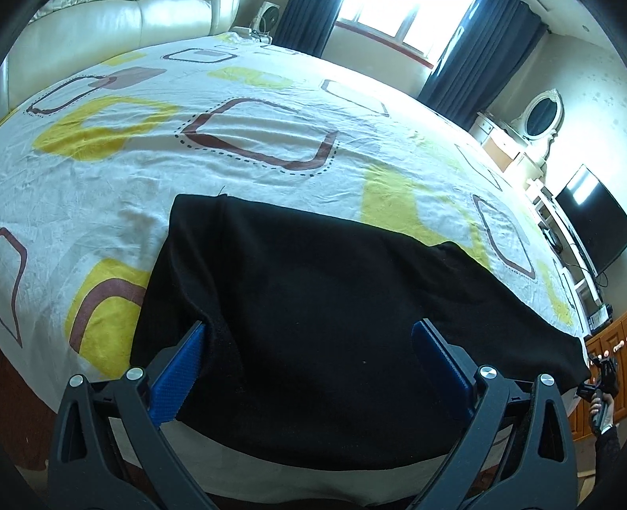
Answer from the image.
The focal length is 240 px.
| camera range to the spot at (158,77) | 37.8 cm |
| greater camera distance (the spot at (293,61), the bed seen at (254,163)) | The spot at (293,61) |
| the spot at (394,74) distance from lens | 223.6 cm |
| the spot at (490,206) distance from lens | 51.3 cm |
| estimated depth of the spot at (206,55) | 57.1 cm |
